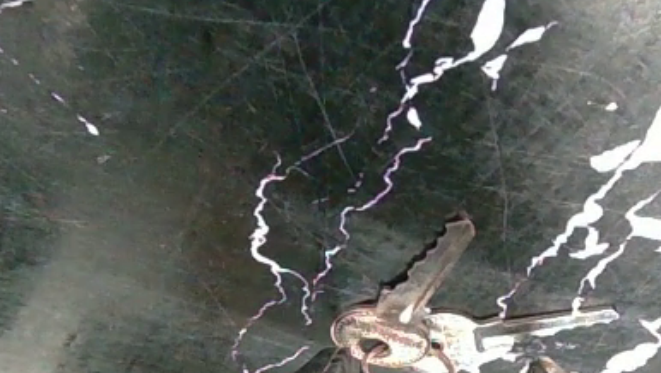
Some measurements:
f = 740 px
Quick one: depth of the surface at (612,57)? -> 9.8 cm
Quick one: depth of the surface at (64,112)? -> 11.0 cm
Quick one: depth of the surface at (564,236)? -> 12.5 cm
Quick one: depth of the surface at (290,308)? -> 14.4 cm
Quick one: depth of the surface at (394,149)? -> 11.2 cm
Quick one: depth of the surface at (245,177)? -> 11.8 cm
